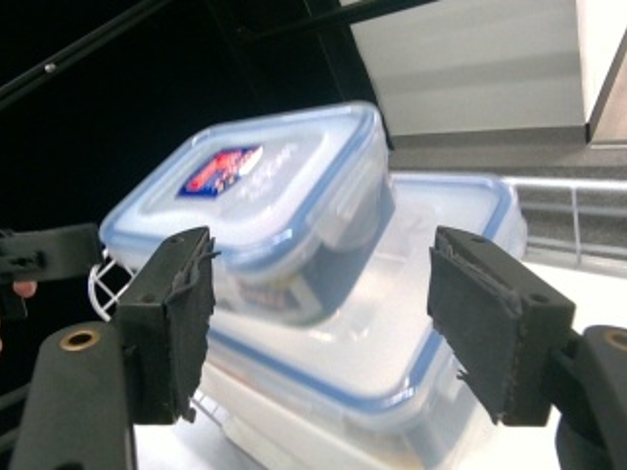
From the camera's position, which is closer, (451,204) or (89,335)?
(89,335)

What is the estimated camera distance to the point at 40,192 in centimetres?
101.4

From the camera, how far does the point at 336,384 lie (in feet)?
0.485

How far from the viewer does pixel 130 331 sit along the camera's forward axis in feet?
0.230

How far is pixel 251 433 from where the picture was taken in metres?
0.443

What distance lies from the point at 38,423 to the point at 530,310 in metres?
0.074

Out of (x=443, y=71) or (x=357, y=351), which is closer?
(x=357, y=351)

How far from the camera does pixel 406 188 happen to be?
0.214 metres

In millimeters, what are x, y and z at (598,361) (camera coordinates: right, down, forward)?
(42, 19, 65)

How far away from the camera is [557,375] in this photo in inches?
2.89

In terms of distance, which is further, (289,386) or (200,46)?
(200,46)

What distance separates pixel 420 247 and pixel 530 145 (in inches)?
65.50

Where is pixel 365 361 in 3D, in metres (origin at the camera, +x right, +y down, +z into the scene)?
(0.018, 0.044, 0.150)

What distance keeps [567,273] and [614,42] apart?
63.32 inches

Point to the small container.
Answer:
(263, 196)

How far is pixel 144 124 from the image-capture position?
1.190 meters

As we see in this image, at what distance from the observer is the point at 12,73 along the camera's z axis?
946mm

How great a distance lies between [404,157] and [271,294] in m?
1.826
